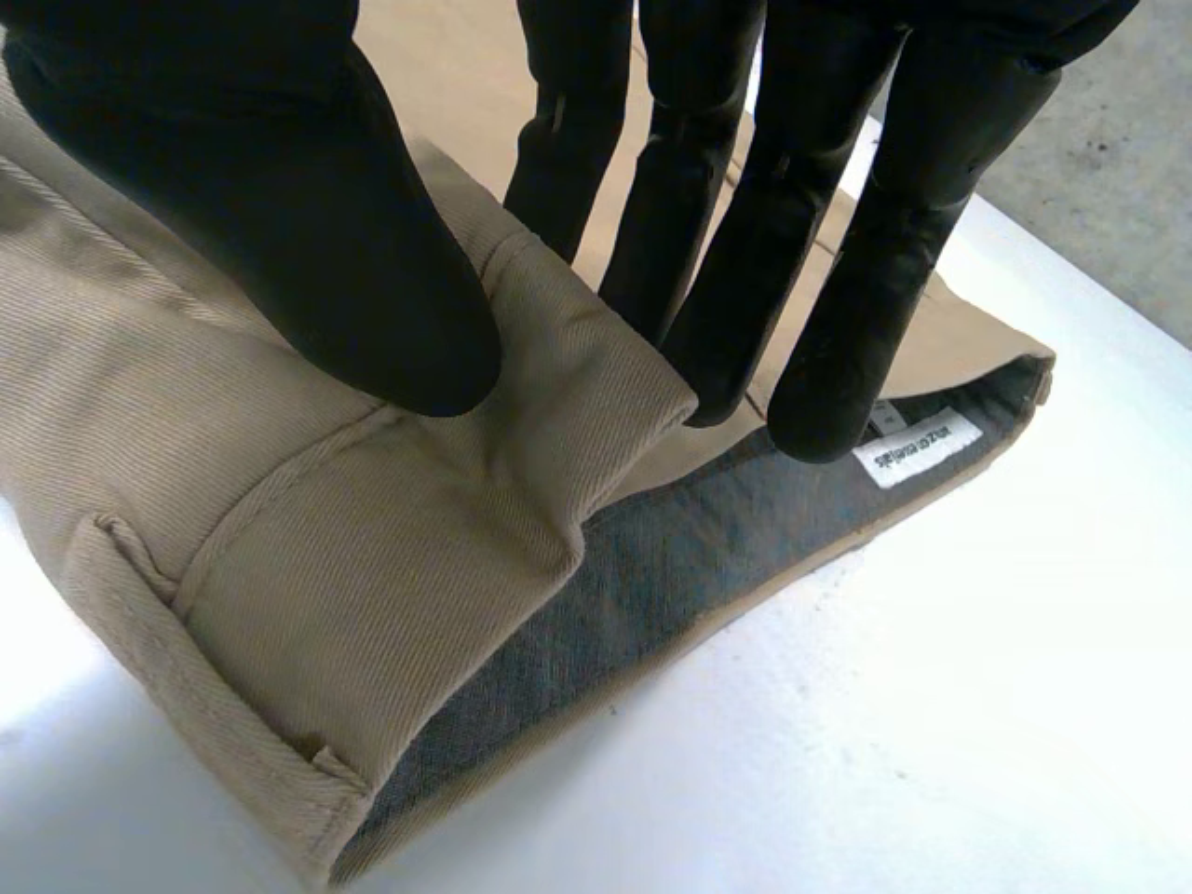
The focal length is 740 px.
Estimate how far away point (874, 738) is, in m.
0.168
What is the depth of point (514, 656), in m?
0.136
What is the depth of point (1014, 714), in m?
0.195
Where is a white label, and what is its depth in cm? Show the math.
Location: (919, 449)
Opposite edges: (910, 427), (929, 467)
Span in the image = sqrt((929 - 910)**2 + (467 - 427)**2) = 44 px
True span ~ 1.6 cm
Distance = focal length * true span / span in the image = 740 * 1.6 / 44 = 26.9 cm
